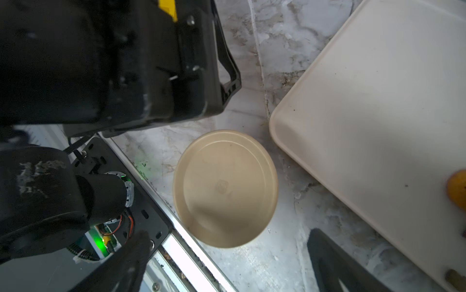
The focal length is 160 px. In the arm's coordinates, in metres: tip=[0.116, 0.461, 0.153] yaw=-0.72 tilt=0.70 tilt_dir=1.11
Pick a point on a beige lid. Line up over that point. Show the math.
Beige lid: pixel (225, 180)
Going straight down, the gripper lands at: (236, 228)
Gap right in the picture: about -0.007 m
Gap up in the picture: about 0.031 m
Picture right, in the arm's axes = (cos(yaw), sin(yaw)) = (cos(-0.72), sin(-0.72)) = (0.752, -0.659)
Picture up, in the arm's axes = (-sin(yaw), cos(yaw)) = (0.659, 0.752)
Move = gap right * picture right + gap up * picture up = -0.007 * (0.752, -0.659) + 0.031 * (0.659, 0.752) = (0.015, 0.028) m
Target = tip + move = (0.116, 0.461) + (0.015, 0.028) = (0.131, 0.489) m
Distance to move = sqrt(0.015^2 + 0.028^2) = 0.032 m
Lined up already (within 0.02 m)? 0.032 >= 0.02, so no
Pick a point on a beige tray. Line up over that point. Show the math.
Beige tray: pixel (368, 121)
Going straight down, the gripper lands at: (236, 228)
Gap right in the picture: about 0.151 m
Gap up in the picture: about 0.102 m
Picture right, in the arm's axes = (cos(yaw), sin(yaw)) = (cos(-0.72), sin(-0.72)) = (0.752, -0.659)
Picture up, in the arm's axes = (-sin(yaw), cos(yaw)) = (0.659, 0.752)
Move = gap right * picture right + gap up * picture up = 0.151 * (0.752, -0.659) + 0.102 * (0.659, 0.752) = (0.181, -0.023) m
Target = tip + move = (0.116, 0.461) + (0.181, -0.023) = (0.297, 0.438) m
Distance to move = sqrt(0.181^2 + (-0.023)^2) = 0.182 m
Lined up already (within 0.02 m)? 0.182 >= 0.02, so no
